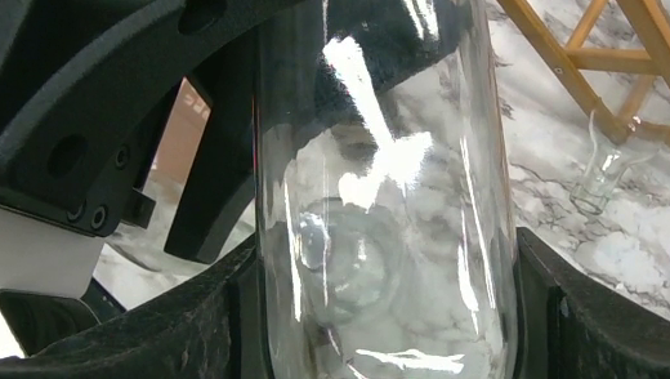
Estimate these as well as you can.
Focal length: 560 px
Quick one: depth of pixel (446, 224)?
About 4.4 in.

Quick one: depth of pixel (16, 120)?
About 3.7 in.

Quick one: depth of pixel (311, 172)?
About 4.7 in.

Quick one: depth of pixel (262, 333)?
About 4.6 in.

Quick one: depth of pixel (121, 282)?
About 22.2 in.

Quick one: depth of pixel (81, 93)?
About 3.8 in.

